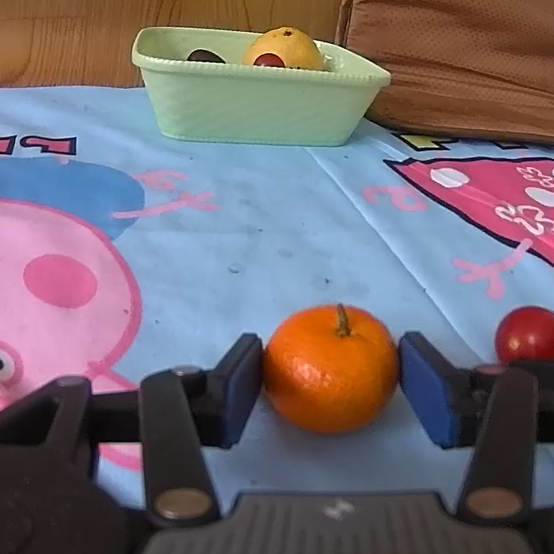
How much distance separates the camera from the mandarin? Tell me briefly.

Estimated at 13.6 cm.

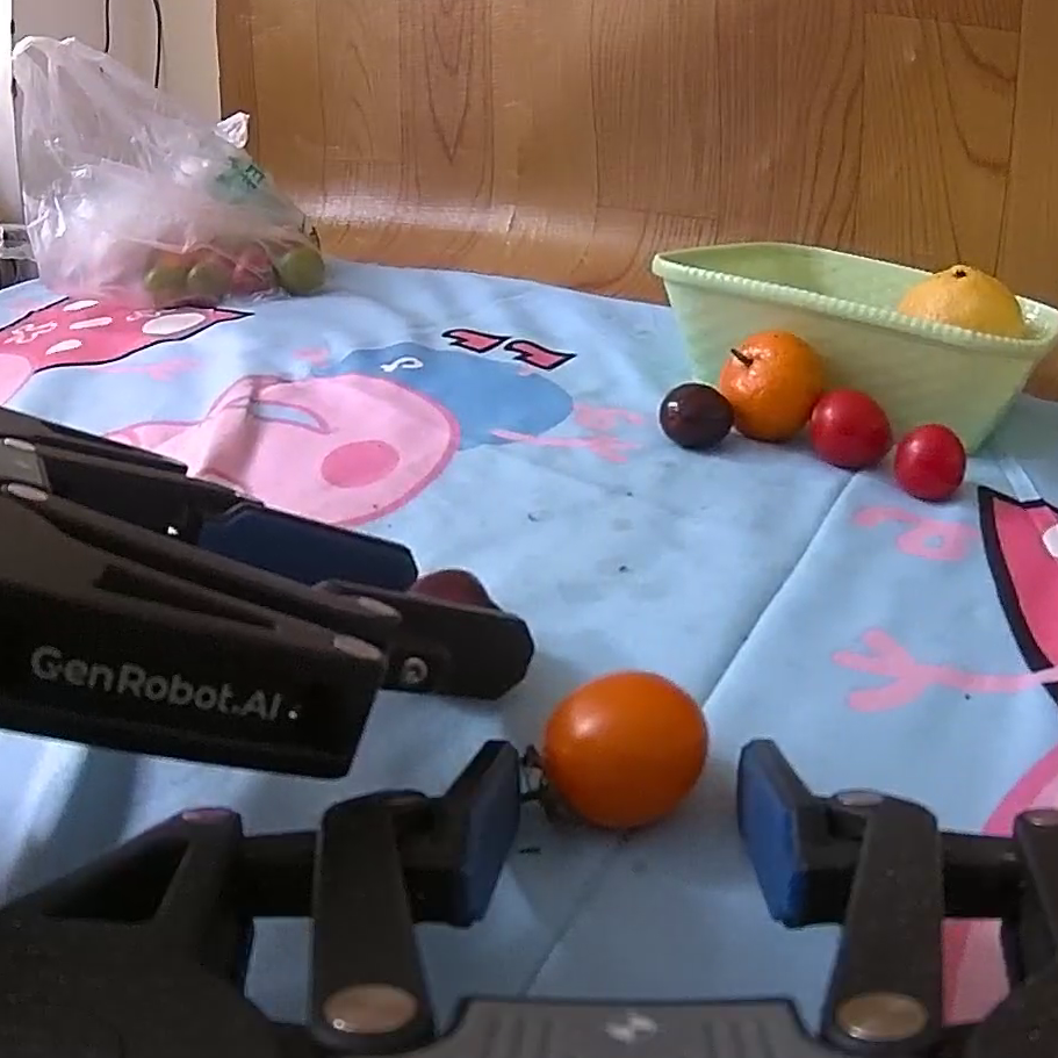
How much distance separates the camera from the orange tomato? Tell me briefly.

Estimated at 13.8 cm.

